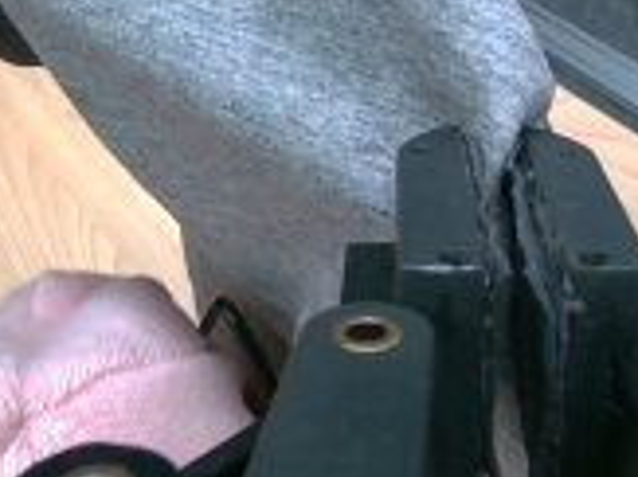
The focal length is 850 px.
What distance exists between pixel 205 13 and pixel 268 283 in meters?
0.06

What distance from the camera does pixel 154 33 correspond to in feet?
0.45

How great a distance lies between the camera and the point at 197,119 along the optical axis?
143 mm

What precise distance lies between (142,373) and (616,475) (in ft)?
0.35

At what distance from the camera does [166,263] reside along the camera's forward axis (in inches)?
16.23

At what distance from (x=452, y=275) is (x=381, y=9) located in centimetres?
5.2

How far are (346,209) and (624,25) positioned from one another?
1.35 m

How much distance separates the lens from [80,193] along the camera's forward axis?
1.462 feet

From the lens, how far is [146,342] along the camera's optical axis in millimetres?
176

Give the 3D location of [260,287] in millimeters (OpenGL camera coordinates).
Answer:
(-11, -10, -179)

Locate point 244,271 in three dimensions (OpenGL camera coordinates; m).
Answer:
(-0.015, -0.006, -0.178)

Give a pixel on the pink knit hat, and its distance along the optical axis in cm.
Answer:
[60,389], 15.8 cm

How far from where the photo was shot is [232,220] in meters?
0.17

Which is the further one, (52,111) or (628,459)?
(52,111)

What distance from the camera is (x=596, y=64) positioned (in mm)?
1276

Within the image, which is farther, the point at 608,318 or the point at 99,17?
the point at 99,17

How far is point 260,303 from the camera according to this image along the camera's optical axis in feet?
0.60

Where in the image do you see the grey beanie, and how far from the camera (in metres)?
[256, 29], 0.129 metres

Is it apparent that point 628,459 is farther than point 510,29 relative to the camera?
No
